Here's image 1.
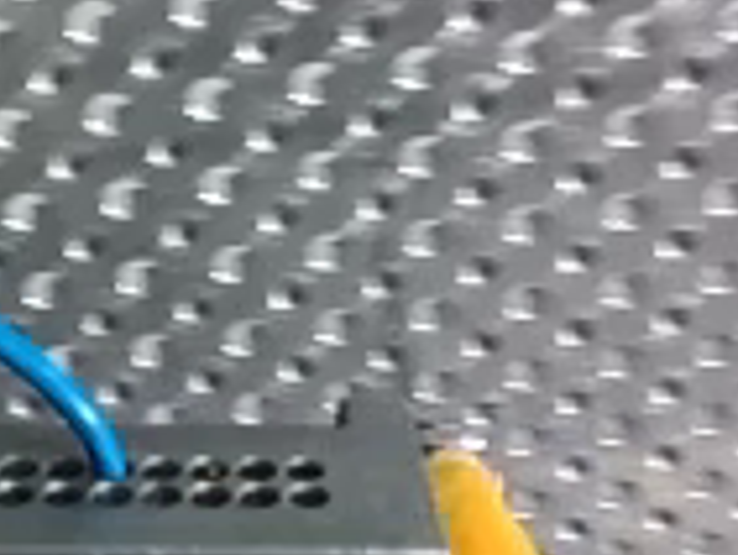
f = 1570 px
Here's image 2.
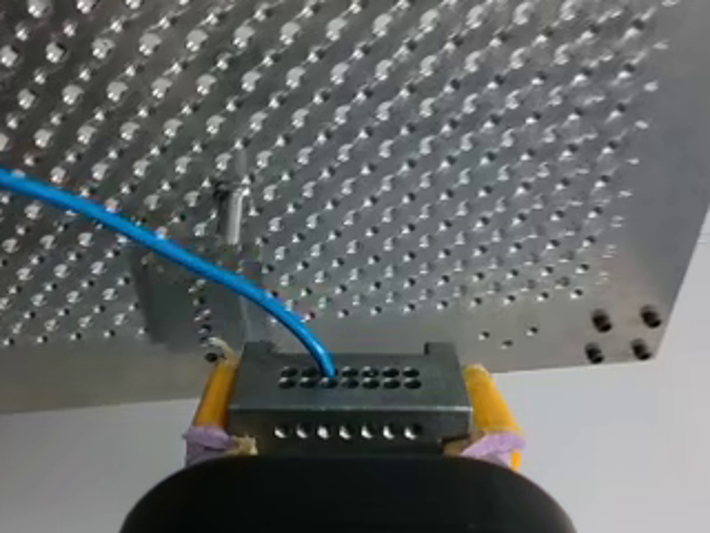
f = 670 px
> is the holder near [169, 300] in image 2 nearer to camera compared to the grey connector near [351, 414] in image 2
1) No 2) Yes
1
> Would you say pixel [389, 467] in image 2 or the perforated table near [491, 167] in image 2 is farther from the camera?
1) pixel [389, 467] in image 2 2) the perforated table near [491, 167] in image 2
2
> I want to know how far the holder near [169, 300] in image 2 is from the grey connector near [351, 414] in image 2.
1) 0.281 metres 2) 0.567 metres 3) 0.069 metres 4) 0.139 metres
1
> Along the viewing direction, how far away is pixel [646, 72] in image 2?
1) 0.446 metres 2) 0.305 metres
2
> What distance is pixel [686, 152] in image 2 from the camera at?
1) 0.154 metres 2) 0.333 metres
2
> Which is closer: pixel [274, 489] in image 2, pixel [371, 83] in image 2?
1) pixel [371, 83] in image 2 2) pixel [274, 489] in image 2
2
